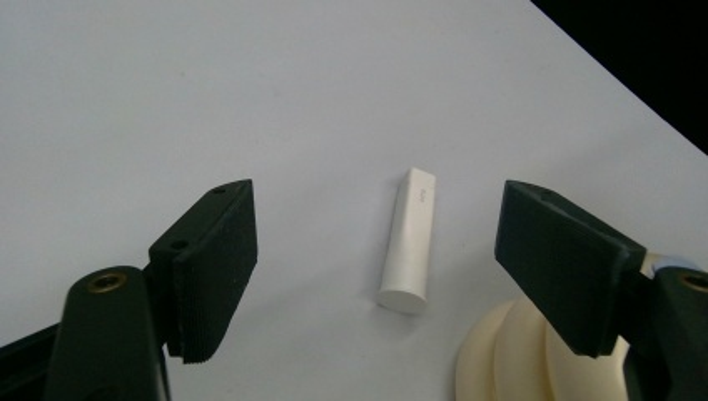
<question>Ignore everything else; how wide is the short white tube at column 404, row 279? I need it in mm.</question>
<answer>24 mm</answer>
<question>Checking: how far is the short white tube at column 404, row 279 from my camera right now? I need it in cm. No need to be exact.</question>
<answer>19 cm</answer>
